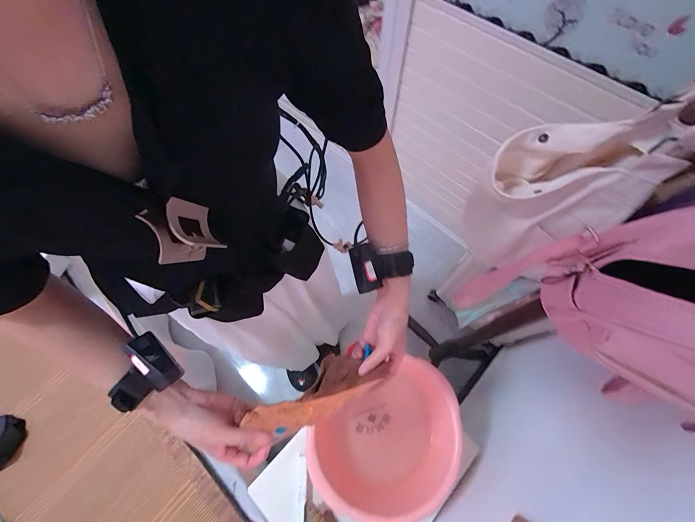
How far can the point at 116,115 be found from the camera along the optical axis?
189mm

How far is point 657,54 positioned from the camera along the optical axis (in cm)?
56.6

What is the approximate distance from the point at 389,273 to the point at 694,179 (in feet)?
1.42

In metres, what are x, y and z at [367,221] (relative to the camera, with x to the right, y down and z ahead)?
(0.029, -0.058, 0.435)

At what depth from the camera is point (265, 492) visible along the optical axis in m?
0.74

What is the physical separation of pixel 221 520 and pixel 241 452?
53.2 centimetres

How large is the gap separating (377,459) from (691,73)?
3.365 ft

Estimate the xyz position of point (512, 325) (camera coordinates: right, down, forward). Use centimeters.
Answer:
(51.3, 20.1, 91.1)

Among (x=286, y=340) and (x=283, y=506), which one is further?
(x=286, y=340)

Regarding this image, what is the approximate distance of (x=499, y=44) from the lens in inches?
29.86

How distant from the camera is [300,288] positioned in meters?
0.68

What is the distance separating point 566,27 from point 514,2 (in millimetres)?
134

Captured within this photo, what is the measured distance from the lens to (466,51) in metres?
0.83

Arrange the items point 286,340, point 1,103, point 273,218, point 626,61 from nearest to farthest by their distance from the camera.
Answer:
point 1,103 < point 273,218 < point 626,61 < point 286,340

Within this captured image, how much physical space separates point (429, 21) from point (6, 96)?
3.318 ft

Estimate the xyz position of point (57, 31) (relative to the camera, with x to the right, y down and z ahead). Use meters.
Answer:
(-0.148, -0.117, 0.149)

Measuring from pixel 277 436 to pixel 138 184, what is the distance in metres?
0.33

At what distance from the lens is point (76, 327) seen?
34.8 centimetres

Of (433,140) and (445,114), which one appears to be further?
(433,140)

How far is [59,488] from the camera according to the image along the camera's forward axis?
32.74 inches

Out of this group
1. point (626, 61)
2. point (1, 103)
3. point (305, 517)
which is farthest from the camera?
point (305, 517)

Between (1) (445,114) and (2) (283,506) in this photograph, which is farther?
(1) (445,114)

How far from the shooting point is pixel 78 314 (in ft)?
1.16
